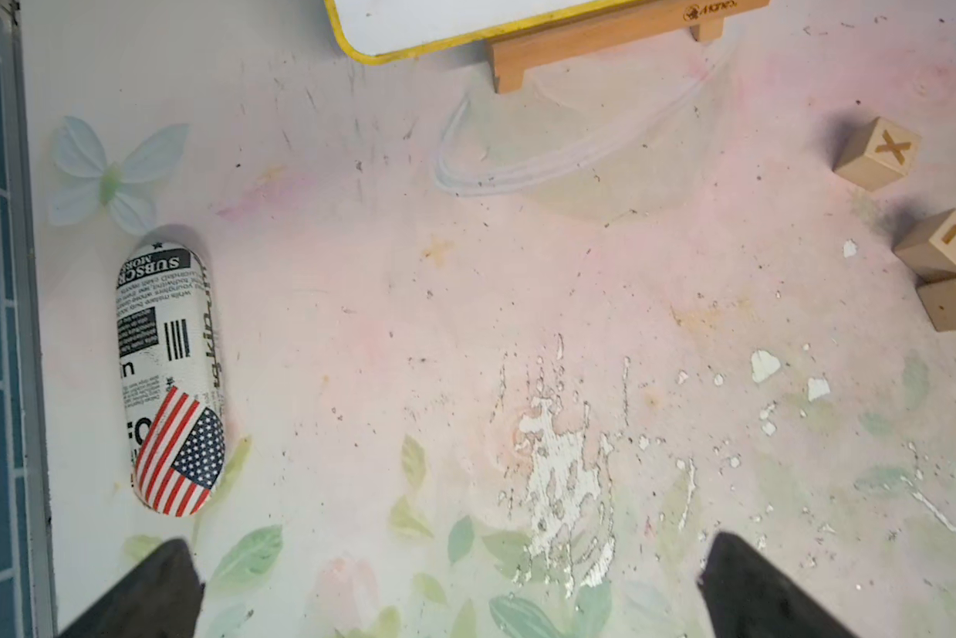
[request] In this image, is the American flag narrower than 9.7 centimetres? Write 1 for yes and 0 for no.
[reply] 1
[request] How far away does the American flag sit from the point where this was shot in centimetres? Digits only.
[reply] 31.4
